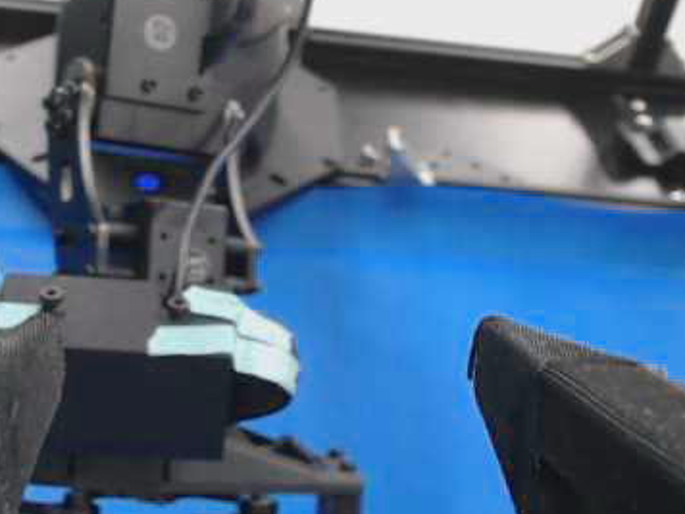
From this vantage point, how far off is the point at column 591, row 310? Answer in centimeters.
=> 66
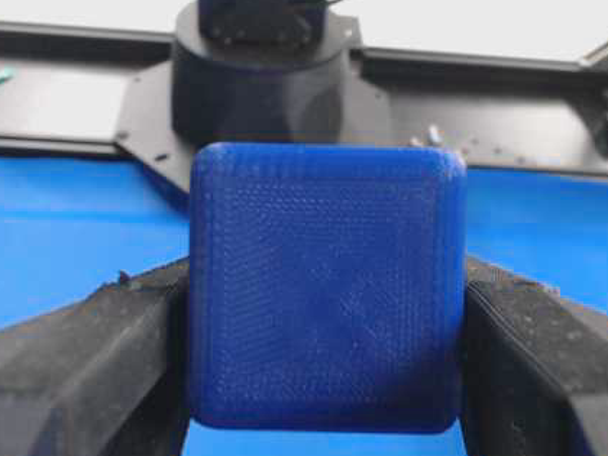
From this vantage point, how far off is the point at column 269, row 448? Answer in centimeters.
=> 49
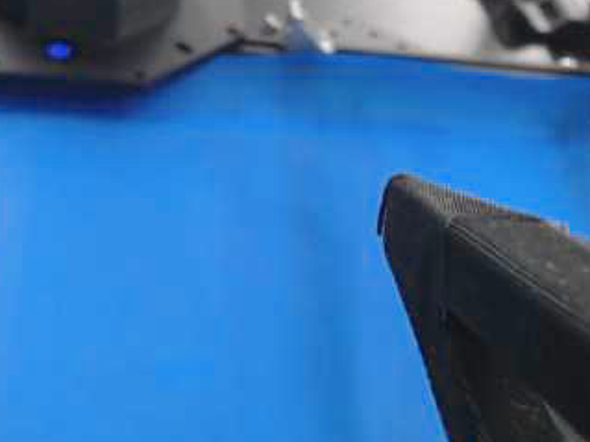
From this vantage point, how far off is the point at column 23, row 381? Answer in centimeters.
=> 50
